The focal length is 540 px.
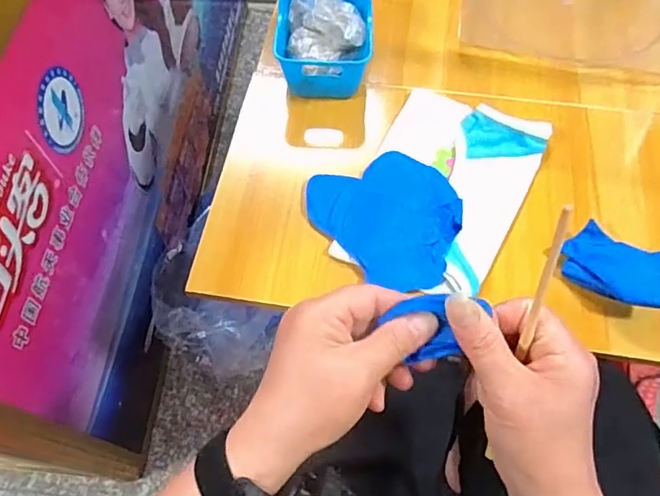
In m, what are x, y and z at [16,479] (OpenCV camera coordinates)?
(-0.511, 0.378, 0.861)

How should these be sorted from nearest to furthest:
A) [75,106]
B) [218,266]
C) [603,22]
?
[218,266], [75,106], [603,22]

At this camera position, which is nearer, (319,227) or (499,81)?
(319,227)

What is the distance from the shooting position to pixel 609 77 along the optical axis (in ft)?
2.070

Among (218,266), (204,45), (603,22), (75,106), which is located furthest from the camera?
(204,45)

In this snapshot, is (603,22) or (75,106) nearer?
(75,106)

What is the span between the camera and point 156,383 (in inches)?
36.10

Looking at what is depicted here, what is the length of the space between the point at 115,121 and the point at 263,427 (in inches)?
20.53

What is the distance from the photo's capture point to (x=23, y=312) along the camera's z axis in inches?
20.68

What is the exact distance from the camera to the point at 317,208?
1.793 ft

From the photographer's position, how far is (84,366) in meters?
0.658

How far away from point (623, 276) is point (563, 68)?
11.07 inches

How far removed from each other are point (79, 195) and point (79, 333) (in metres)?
0.167

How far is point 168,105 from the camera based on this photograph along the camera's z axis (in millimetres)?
863

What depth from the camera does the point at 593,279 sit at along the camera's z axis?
49.9 centimetres

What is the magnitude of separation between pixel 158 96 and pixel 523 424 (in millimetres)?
712

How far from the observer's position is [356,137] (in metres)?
0.658

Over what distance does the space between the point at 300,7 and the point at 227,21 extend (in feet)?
2.018

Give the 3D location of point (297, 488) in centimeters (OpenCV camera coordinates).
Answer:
(-1.9, 14.5, 32.3)

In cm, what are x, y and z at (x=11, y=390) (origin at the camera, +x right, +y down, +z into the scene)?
(-31.1, 13.9, 51.5)

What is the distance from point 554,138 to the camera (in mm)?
591

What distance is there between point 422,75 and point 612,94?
21.4 centimetres

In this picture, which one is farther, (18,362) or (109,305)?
(109,305)
